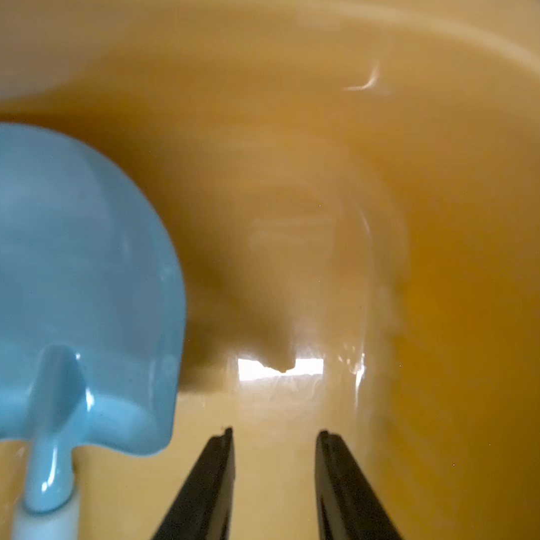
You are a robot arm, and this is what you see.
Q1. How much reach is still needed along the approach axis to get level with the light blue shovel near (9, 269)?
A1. around 1.7 cm

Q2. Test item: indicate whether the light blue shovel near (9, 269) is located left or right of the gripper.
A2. left

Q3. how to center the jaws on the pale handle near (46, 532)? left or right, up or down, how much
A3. 7.3 cm left, 3.4 cm down

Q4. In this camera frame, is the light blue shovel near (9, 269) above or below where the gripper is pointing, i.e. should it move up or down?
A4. up

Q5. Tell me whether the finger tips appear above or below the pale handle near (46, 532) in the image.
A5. above

